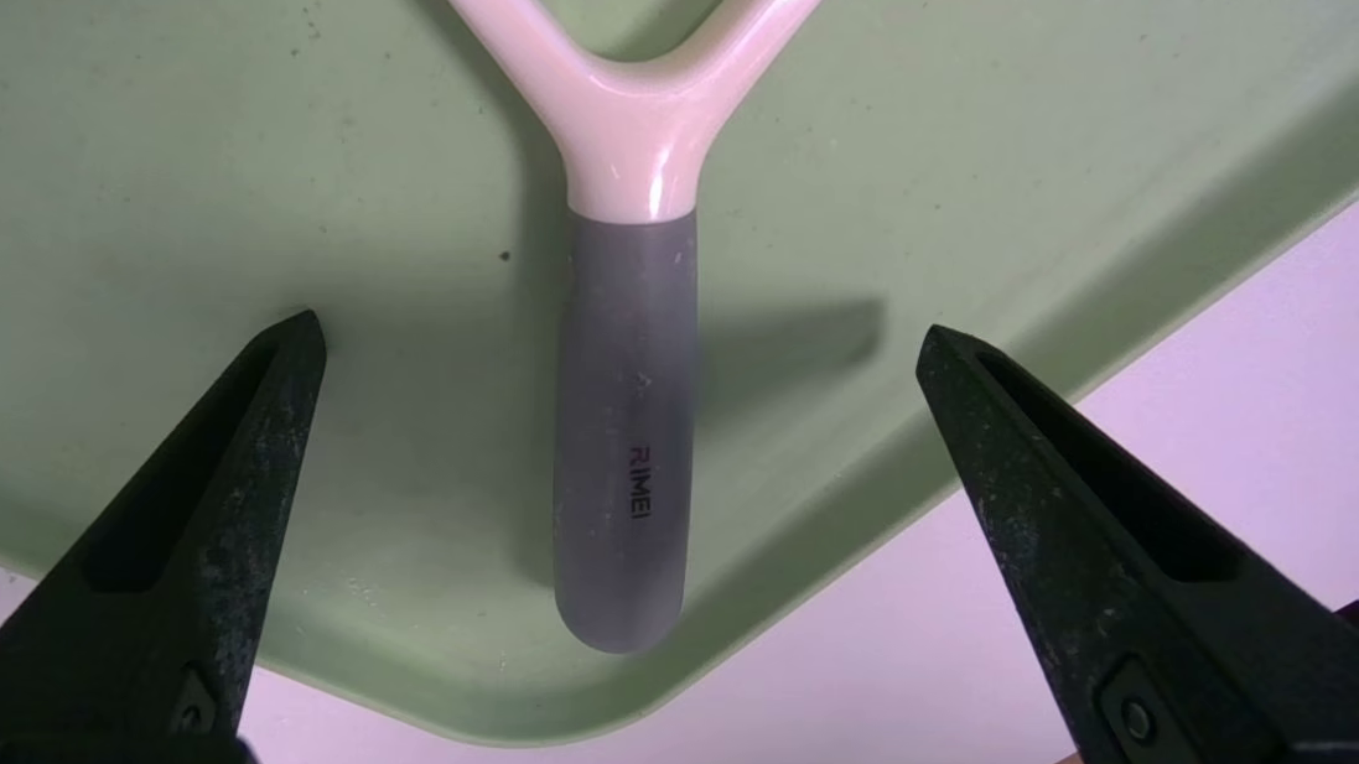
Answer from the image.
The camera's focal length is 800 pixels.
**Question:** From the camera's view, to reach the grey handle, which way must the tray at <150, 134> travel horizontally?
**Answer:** right

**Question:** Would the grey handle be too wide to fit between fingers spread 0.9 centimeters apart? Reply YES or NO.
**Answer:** YES

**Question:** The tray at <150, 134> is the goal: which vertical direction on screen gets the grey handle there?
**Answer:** up

